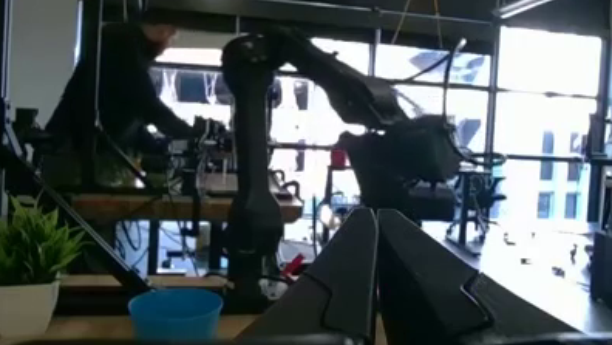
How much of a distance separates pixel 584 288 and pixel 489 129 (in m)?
1.857

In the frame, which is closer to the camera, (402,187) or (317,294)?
(317,294)

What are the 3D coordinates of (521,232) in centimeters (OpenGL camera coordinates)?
(213.4, -59.6, -487.5)

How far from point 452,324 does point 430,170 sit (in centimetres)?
50.3

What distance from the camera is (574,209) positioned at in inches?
196.69

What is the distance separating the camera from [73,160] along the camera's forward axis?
1.897 meters

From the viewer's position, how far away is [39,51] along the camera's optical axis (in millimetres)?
4361

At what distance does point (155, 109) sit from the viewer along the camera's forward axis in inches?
75.73

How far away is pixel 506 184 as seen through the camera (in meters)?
5.020

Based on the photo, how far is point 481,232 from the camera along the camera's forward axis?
16.396 ft

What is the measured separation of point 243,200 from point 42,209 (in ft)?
0.919

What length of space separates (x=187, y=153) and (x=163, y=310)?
1.276 metres

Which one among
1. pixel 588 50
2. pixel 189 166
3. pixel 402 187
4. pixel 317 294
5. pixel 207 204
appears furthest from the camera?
pixel 588 50

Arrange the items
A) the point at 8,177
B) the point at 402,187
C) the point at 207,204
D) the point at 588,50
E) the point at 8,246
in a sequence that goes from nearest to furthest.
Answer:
the point at 402,187
the point at 8,246
the point at 8,177
the point at 207,204
the point at 588,50

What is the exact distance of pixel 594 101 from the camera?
491.1 centimetres

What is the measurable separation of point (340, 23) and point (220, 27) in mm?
1172

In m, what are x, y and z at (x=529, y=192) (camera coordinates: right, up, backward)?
(2.285, -0.206, -5.019)

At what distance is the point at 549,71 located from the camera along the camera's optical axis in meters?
4.927

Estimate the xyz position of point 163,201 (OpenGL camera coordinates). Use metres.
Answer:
(-0.486, -0.099, -1.767)

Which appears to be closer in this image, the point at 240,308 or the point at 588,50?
the point at 240,308

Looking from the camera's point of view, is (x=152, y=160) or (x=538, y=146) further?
(x=538, y=146)

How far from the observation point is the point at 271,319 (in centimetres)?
6.5

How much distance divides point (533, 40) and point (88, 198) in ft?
15.082
